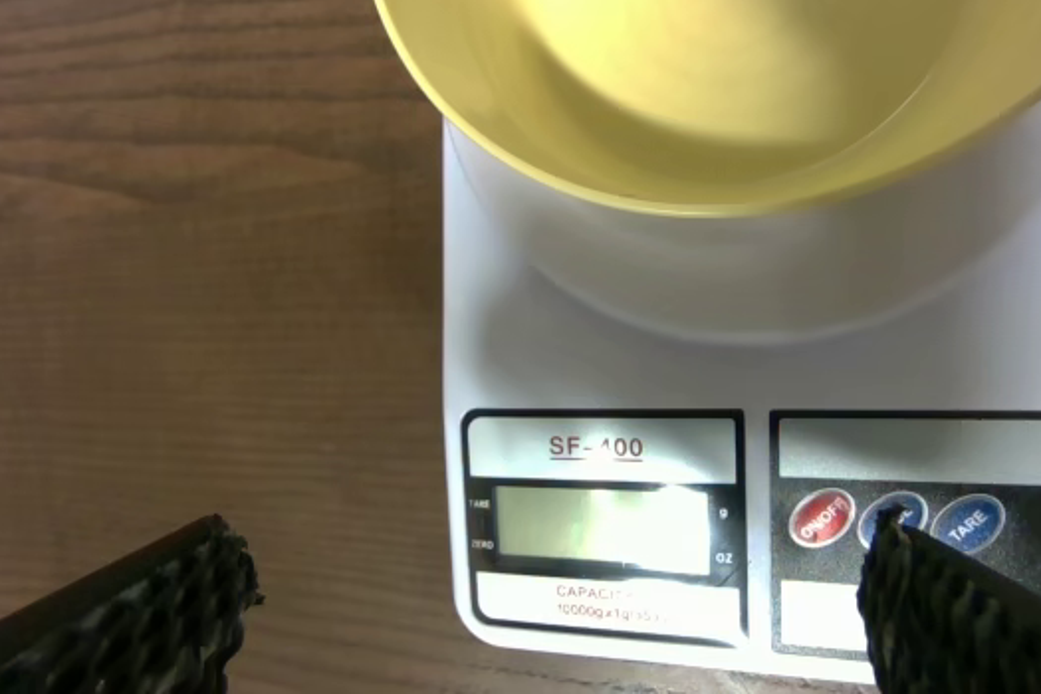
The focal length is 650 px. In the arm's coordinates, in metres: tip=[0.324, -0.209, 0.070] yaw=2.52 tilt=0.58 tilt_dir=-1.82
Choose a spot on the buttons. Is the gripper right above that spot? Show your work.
Buttons: pixel (907, 500)
Where the gripper would land: (613, 501)
Offset right in the image ≈ 0.064 m
Offset up in the image ≈ 0.003 m
Image right, in the arm's axes = (cos(yaw), sin(yaw)) = (cos(2.52), sin(2.52)) = (-0.813, 0.582)
Image up, in the arm's axes = (-sin(yaw), cos(yaw)) = (-0.582, -0.813)
Move = offset right × image right + offset up × image up = 0.064 × (-0.813, 0.582) + 0.003 × (-0.582, -0.813) = (-0.054, 0.035) m
New position = tip + move = (0.324, -0.209) + (-0.054, 0.035) = (0.270, -0.174) m
Length of the move = √((-0.054)² + 0.035²) = 0.064 m
Lined up (within 0.02 m)? 0.064 ≥ 0.02, so no
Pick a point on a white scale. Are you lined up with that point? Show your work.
White scale: pixel (595, 338)
Where the gripper would land: (613, 501)
Offset right in the image ≈ -0.003 m
Offset up in the image ≈ 0.038 m
Image right, in the arm's axes = (cos(yaw), sin(yaw)) = (cos(2.52), sin(2.52)) = (-0.813, 0.582)
Image up, in the arm's axes = (-sin(yaw), cos(yaw)) = (-0.582, -0.813)
Move = offset right × image right + offset up × image up = -0.003 × (-0.813, 0.582) + 0.038 × (-0.582, -0.813) = (-0.020, -0.033) m
New position = tip + move = (0.324, -0.209) + (-0.020, -0.033) = (0.304, -0.242) m
Length of the move = √((-0.020)² + (-0.033)²) = 0.039 m
Lined up (within 0.02 m)? 0.039 ≥ 0.02, so no
